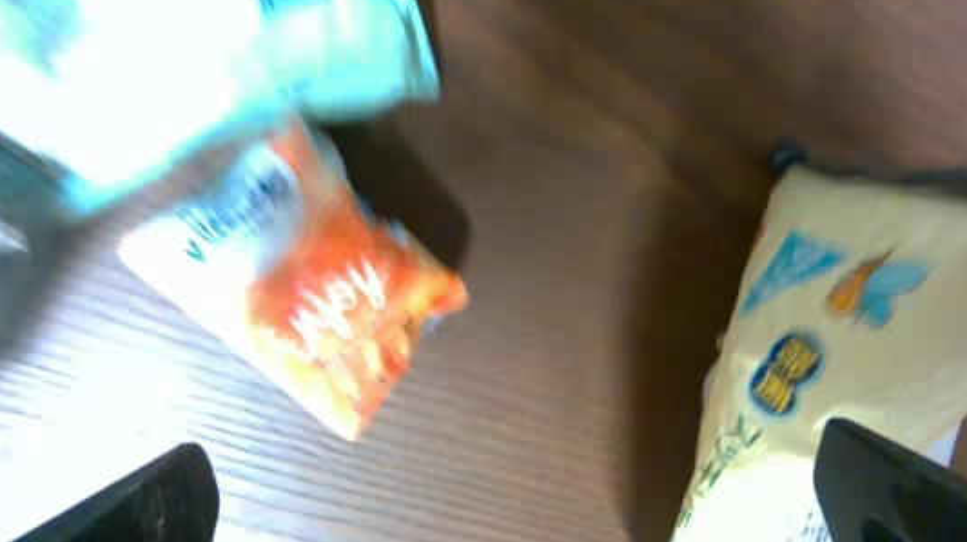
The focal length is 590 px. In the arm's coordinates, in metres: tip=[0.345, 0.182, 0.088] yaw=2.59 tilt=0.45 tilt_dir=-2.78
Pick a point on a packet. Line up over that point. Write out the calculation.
Packet: at (311, 283)
Spot straight below the gripper: (415, 357)
Error right in the image ≈ -0.030 m
Error up in the image ≈ 0.028 m
Image right, in the arm's axes = (cos(yaw), sin(yaw)) = (cos(2.59), sin(2.59)) = (-0.852, 0.524)
Image up, in the arm's axes = (-sin(yaw), cos(yaw)) = (-0.524, -0.852)
Move = error right × image right + error up × image up = -0.030 × (-0.852, 0.524) + 0.028 × (-0.524, -0.852) = (0.011, -0.040) m
New position = tip + move = (0.345, 0.182) + (0.011, -0.040) = (0.356, 0.142) m
Length of the move = √(0.011² + (-0.040)²) = 0.041 m
Lined up before moving (within 0.02 m)? 0.041 ≥ 0.02, so no
